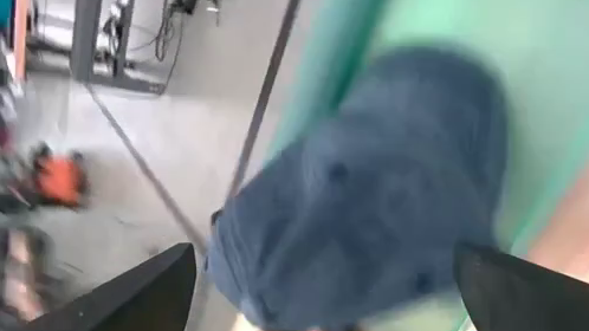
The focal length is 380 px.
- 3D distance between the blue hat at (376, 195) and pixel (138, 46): 2.81 m
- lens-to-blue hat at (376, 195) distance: 0.16 m
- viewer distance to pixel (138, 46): 2.62 m
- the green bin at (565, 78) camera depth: 0.22 m
